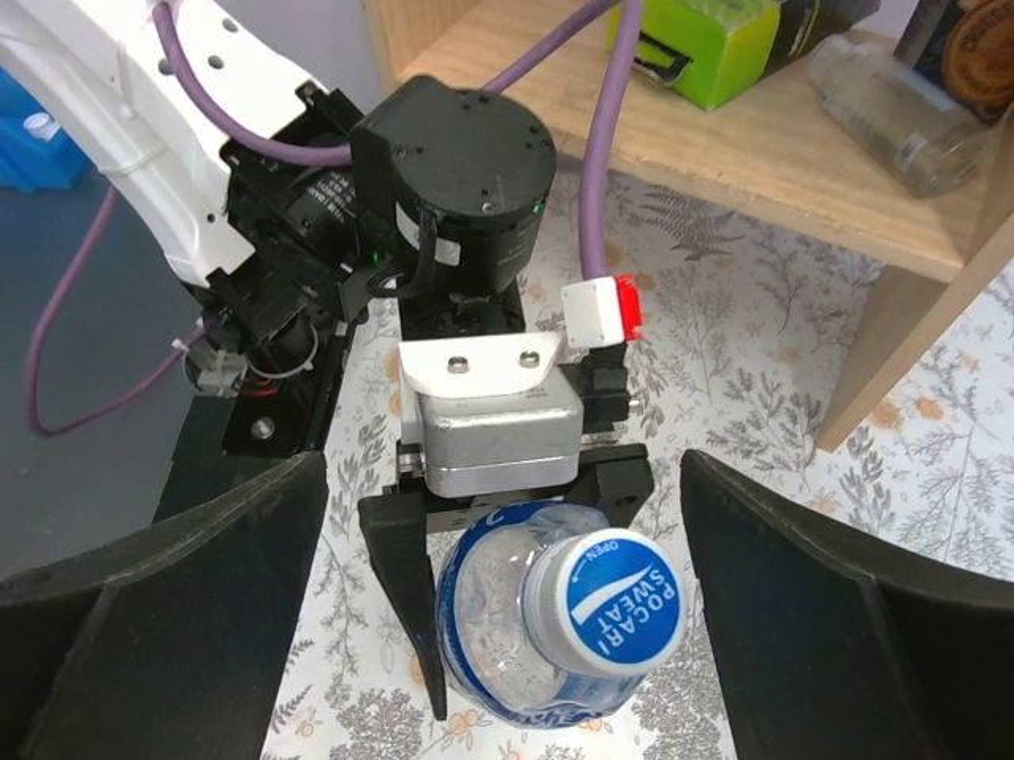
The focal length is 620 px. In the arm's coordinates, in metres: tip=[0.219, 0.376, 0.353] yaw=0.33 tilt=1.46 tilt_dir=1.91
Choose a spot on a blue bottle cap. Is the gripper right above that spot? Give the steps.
Blue bottle cap: at (623, 594)
Going straight down, the gripper lands at: (504, 492)
Gap right in the picture ≈ 0.025 m
Gap up in the picture ≈ -0.032 m
Picture right, in the arm's axes = (cos(yaw), sin(yaw)) = (cos(0.33), sin(0.33)) = (0.946, 0.324)
Picture up, in the arm's axes = (-sin(yaw), cos(yaw)) = (-0.324, 0.946)
Move = gap right · picture right + gap up · picture up = 0.025 · (0.946, 0.324) + (-0.032) · (-0.324, 0.946) = (0.034, -0.022) m
New position = tip + move = (0.219, 0.376) + (0.034, -0.022) = (0.253, 0.354) m
Distance to move = √(0.034² + (-0.022)²) = 0.040 m
Lined up (within 0.02 m)? 0.040 ≥ 0.02, so no
